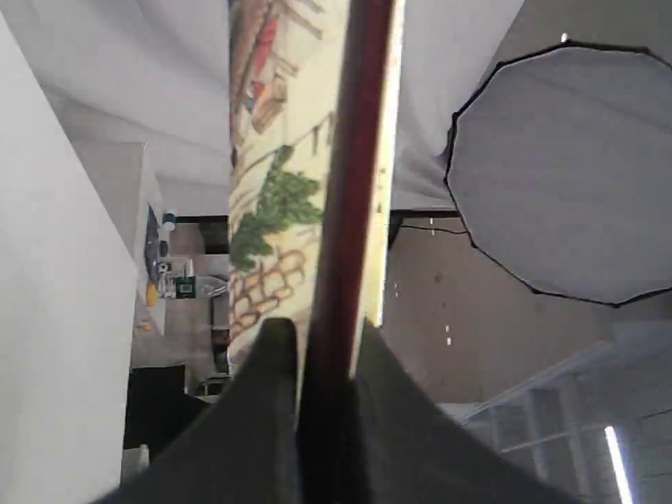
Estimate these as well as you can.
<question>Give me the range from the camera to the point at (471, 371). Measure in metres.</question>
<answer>4.94m</answer>
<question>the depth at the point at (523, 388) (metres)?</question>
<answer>4.55m</answer>
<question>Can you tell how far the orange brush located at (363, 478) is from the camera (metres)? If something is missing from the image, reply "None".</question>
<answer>None</answer>
